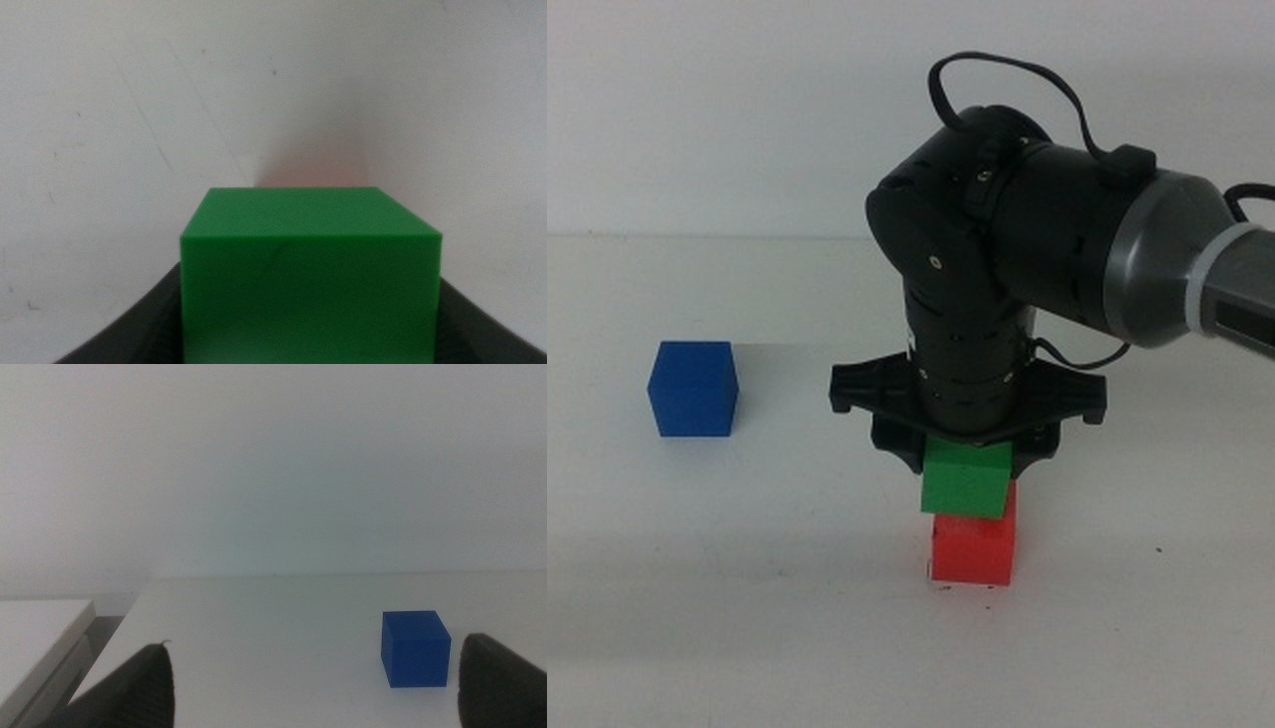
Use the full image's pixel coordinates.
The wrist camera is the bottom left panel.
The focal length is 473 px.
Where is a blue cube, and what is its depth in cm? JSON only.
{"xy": [416, 646], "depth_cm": 41.2}
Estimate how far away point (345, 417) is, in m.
0.580
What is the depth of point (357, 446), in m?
0.593
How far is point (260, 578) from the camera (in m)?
0.650
